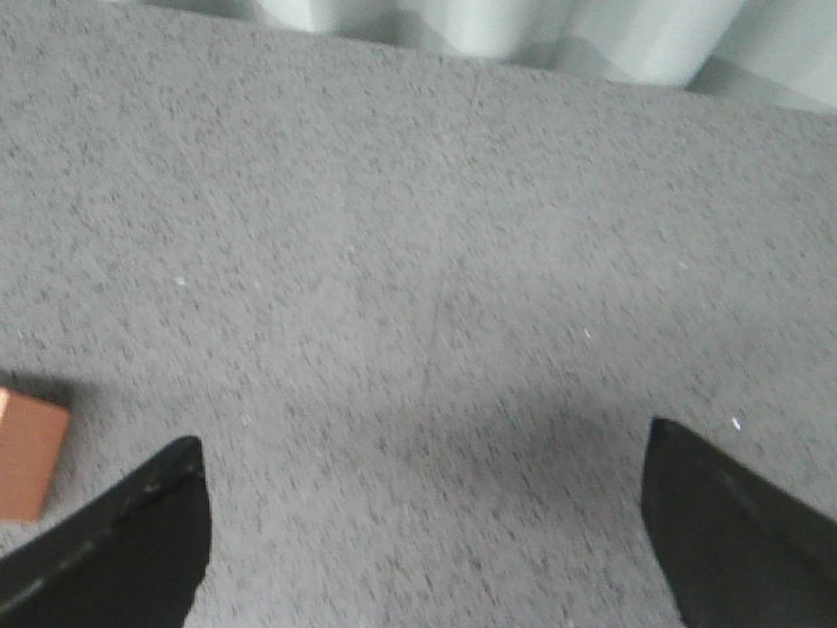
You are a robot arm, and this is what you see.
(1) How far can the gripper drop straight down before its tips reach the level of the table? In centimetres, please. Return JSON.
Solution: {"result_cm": 24.2}
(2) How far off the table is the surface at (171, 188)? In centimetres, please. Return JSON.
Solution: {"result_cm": 0.0}
